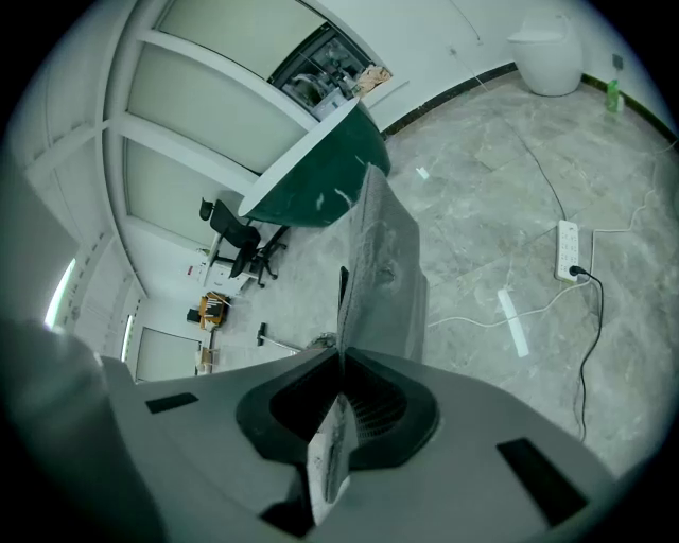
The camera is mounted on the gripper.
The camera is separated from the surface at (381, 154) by 90 cm.
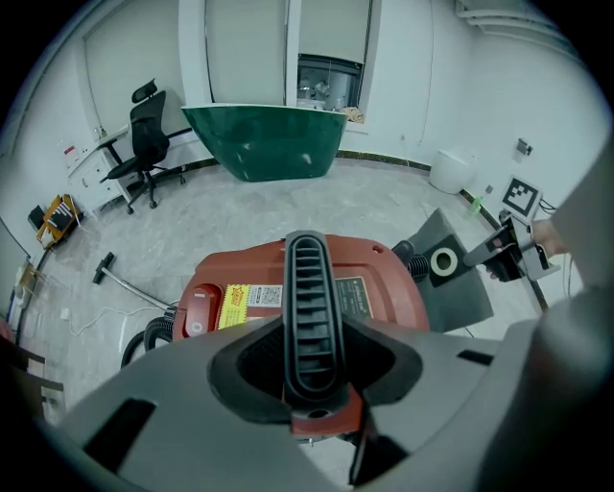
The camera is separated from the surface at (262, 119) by 68 cm.
